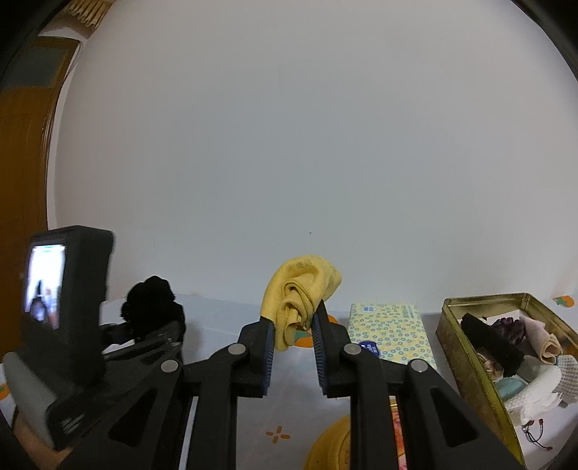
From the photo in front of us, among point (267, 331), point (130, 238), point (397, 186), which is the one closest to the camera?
point (267, 331)

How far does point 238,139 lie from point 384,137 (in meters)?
0.242

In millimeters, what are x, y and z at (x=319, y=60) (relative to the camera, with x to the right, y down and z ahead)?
(48, -310, 264)

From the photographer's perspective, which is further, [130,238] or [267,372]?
[130,238]

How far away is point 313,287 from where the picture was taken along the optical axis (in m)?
0.115

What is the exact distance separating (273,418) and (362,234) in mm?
279

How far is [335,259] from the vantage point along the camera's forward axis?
353mm

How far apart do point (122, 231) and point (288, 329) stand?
2.022 feet

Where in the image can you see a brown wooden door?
[22,152]

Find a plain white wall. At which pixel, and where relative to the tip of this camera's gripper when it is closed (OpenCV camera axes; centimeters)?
(307, 145), offset (2.6, -19.7, 18.9)

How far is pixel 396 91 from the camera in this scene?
0.823 feet

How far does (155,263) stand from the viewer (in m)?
0.477

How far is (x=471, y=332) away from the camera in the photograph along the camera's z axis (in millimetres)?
168

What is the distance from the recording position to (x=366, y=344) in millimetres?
197

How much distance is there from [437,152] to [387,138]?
85 millimetres

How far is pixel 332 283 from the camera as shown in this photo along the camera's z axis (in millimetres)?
130

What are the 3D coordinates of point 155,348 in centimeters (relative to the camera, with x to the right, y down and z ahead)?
(-10.0, 7.5, 13.1)

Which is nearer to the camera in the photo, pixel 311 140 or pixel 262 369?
pixel 262 369

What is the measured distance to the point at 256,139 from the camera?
1.102 ft
